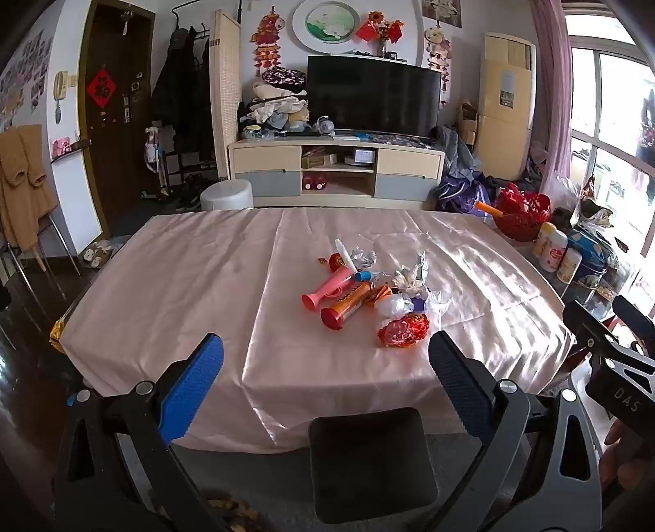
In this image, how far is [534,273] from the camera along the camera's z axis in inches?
17.42

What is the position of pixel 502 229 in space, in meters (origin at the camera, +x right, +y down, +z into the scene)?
(0.517, -0.101, 0.615)

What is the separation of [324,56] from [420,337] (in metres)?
2.042

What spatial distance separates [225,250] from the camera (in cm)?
50.3

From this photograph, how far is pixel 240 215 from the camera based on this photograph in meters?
0.647

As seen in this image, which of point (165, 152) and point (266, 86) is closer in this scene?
point (266, 86)

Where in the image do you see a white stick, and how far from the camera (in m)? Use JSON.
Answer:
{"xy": [343, 255], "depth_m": 0.433}

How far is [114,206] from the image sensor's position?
1504 mm

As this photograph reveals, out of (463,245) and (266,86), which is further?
(266,86)

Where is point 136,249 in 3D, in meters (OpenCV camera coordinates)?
(-0.480, -0.035, 0.500)

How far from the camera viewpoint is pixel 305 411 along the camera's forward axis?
0.315 meters

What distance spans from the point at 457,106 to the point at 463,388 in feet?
8.126

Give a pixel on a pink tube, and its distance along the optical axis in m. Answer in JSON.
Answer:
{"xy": [328, 289], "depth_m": 0.382}

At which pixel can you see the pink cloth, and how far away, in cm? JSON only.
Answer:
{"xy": [172, 287], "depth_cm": 39.8}

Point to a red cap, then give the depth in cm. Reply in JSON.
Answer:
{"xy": [333, 318], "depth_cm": 33.2}

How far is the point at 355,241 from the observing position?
1.802ft

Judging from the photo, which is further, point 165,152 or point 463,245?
point 165,152

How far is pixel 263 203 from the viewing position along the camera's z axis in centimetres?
170.5

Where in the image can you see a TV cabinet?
[336, 172]

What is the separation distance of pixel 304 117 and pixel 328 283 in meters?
1.688

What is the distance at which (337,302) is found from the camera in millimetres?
352

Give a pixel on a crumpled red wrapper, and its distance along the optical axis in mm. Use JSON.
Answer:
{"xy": [403, 330], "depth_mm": 290}

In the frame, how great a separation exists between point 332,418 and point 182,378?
1.202ft
